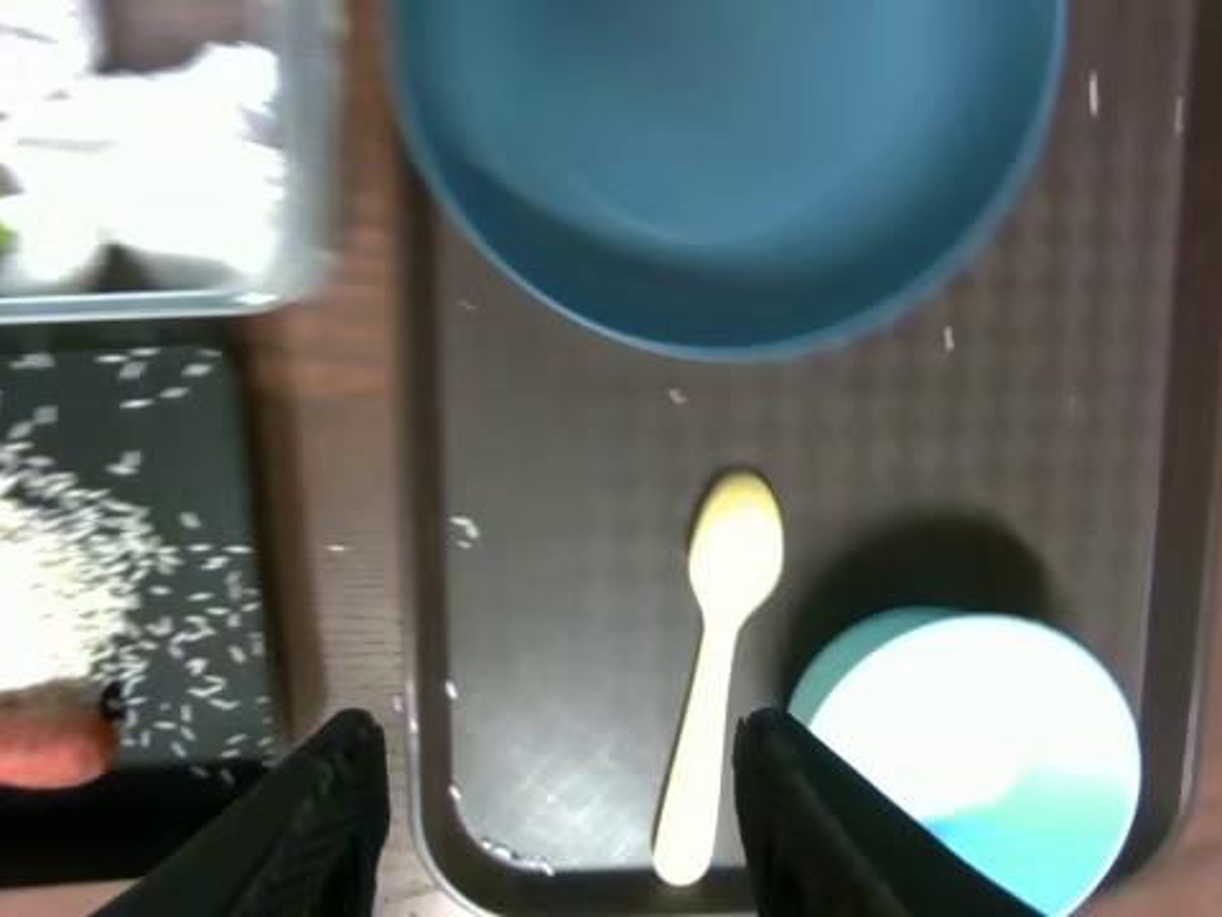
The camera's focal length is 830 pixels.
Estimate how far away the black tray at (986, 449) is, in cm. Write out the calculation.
Physical size: about 30.7 cm
Edges: (409, 465), (1221, 450)
Size in the image = sqrt((1221 - 409)^2 + (465 - 450)^2) = 812 px
Depth = focal length * physical size / size in the image = 830 * 30.7 / 812 = 31.4 cm
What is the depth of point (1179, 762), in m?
0.313
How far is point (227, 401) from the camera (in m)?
0.294
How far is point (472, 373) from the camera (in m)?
0.297
